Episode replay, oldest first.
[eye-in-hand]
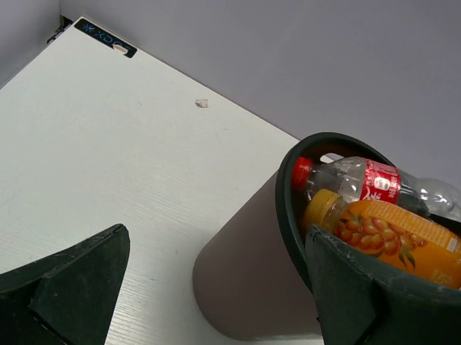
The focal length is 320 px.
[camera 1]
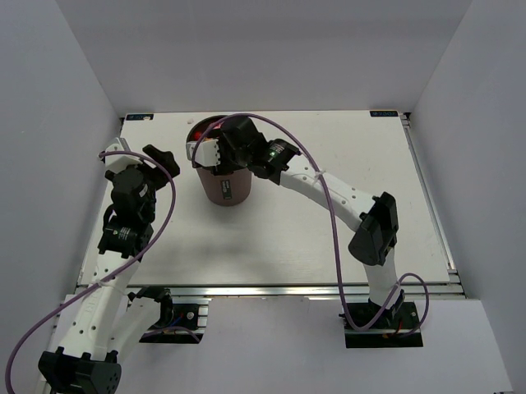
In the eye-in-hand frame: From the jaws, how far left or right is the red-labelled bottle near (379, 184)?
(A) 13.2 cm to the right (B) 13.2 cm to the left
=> (A) 13.2 cm to the right
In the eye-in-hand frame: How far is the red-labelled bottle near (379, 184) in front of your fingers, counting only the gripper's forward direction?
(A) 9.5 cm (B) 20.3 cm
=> (A) 9.5 cm
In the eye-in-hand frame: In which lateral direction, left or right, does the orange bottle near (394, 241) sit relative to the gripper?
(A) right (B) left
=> (A) right
